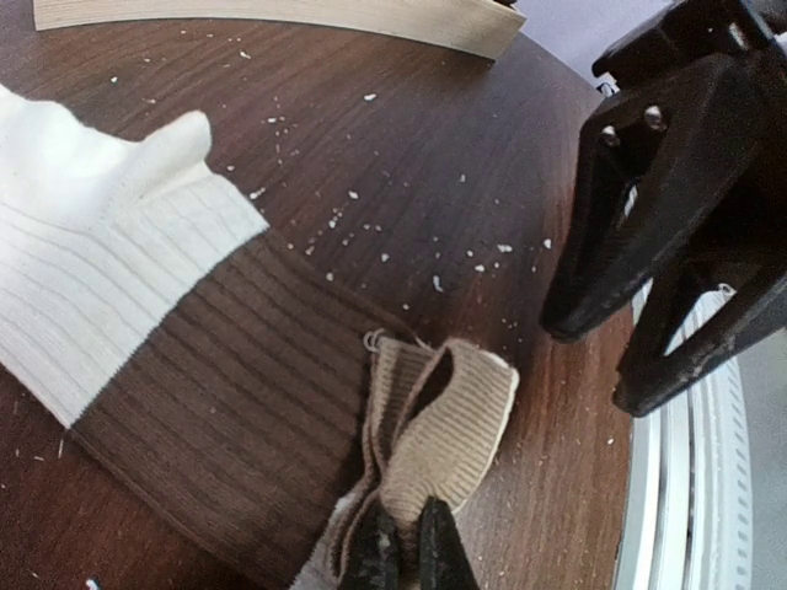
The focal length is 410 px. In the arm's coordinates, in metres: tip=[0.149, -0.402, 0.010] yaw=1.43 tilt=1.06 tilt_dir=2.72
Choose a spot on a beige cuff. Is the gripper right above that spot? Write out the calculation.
Beige cuff: pixel (443, 417)
Going straight down, the gripper lands at: (408, 517)
Error right in the image: about 0.004 m
Error up in the image: about 0.024 m
Image right, in the arm's axes = (cos(yaw), sin(yaw)) = (cos(1.43), sin(1.43)) = (0.140, 0.990)
Image up, in the arm's axes = (-sin(yaw), cos(yaw)) = (-0.990, 0.140)
Move = error right * image right + error up * image up = 0.004 * (0.140, 0.990) + 0.024 * (-0.990, 0.140) = (-0.023, 0.007) m
New position = tip + move = (0.149, -0.402) + (-0.023, 0.007) = (0.126, -0.395) m
Length of the move = sqrt((-0.023)^2 + 0.007^2) = 0.024 m
Lined up (within 0.02 m)? 0.024 >= 0.02, so no
